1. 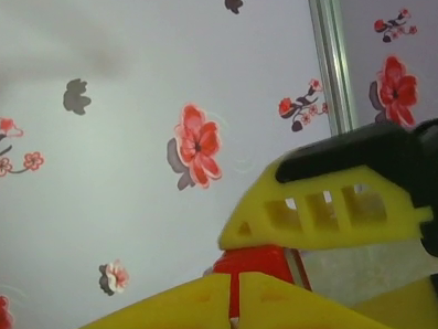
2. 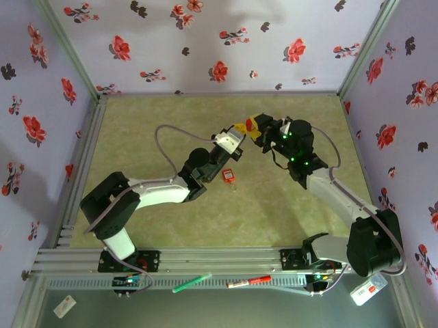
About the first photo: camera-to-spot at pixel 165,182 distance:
23.2 inches
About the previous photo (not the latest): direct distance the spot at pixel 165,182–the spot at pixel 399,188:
19.9 inches
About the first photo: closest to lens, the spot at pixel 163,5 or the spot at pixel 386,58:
The spot at pixel 163,5
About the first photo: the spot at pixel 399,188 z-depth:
3.8 inches
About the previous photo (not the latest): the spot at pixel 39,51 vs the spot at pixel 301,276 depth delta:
14.0 inches
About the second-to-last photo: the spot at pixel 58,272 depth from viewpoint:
20.6 inches
